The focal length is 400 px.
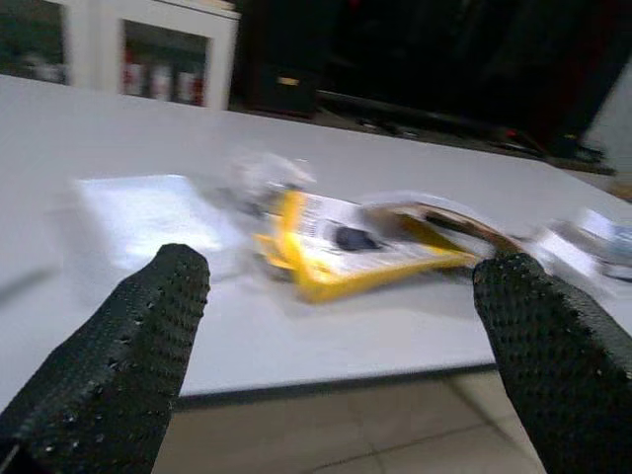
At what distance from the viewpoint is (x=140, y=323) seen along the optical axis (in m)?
0.067

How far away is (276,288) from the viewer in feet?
1.151

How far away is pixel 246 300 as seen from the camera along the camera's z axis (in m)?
0.327

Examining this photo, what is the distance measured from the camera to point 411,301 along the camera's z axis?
38.5cm

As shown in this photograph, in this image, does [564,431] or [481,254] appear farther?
[481,254]

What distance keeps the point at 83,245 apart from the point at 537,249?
466mm

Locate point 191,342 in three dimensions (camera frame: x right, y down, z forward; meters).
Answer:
(-0.028, 0.025, 0.089)

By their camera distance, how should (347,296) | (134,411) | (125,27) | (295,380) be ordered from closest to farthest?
(134,411) < (295,380) < (347,296) < (125,27)

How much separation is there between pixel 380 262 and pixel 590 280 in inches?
10.03

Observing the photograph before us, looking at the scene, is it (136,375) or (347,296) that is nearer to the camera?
(136,375)

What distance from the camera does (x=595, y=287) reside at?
442 millimetres

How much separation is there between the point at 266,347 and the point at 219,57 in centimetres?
105.7

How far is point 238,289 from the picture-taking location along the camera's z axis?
337 mm

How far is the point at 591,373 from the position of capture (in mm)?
64

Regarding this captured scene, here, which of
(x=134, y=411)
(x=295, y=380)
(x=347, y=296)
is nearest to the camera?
(x=134, y=411)

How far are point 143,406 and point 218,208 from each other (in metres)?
0.397

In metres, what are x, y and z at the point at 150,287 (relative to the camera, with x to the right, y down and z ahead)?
(-0.032, 0.011, 0.076)

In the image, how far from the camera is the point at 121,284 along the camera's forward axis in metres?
0.076

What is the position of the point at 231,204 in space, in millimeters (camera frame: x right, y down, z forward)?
(-99, -30, 466)

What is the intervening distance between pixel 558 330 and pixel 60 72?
4.276 ft

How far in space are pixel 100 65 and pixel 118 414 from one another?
124.8 centimetres

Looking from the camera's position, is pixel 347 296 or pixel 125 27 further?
pixel 125 27

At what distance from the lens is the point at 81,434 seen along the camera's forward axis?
5.4cm
